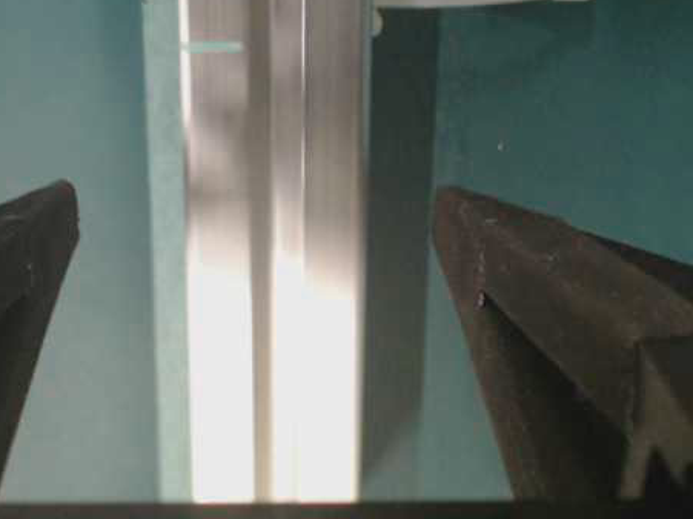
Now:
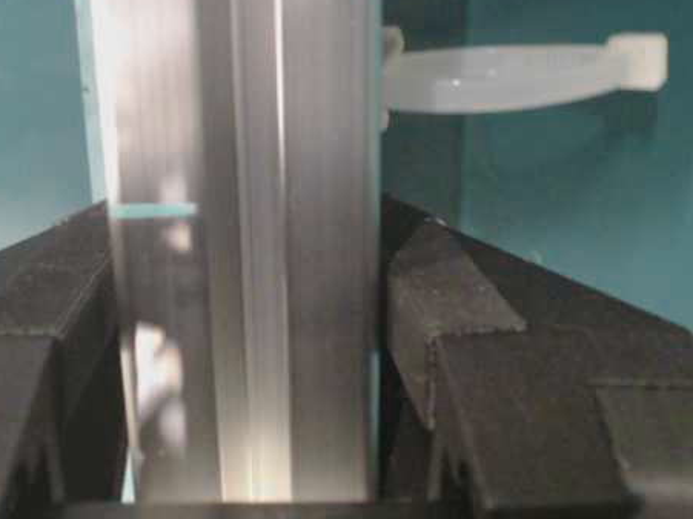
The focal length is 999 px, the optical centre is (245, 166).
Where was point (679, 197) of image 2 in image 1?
[611, 93]
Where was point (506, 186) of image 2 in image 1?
[475, 84]
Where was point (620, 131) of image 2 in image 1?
[563, 39]
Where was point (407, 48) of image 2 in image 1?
out of view
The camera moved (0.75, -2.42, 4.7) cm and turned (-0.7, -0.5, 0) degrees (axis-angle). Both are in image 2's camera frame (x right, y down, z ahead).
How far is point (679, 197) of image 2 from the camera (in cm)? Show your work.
Match in image 1: (611, 93)
Lens distortion: small
Corrected for the turn = (611, 93) rotated by (0.7, 0.5, 0) degrees = (621, 80)
Shift in y = 80 - 197 = -117 px
Pixels from centre = 80 - 166 = -86 px
Depth = (focal length * move down - pixels from centre * move ahead) / shift = (999 * (-2.42) - (-86) * 4.7) / (-117) = (-2417.58 - (-404.2)) / (-117) = -2013.38 / (-117) = 17.2 cm
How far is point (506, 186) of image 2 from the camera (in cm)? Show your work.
Match in image 1: (475, 84)
Lens distortion: small
Corrected for the turn = (475, 84) rotated by (0.7, 0.5, 0) degrees = (484, 72)
Shift in y = 72 - 186 = -114 px
Pixels from centre = 72 - 166 = -94 px
Depth = (focal length * move down - pixels from centre * move ahead) / shift = (999 * (-2.42) - (-94) * 4.7) / (-114) = (-2417.58 - (-441.8)) / (-114) = -1975.78 / (-114) = 17.3 cm
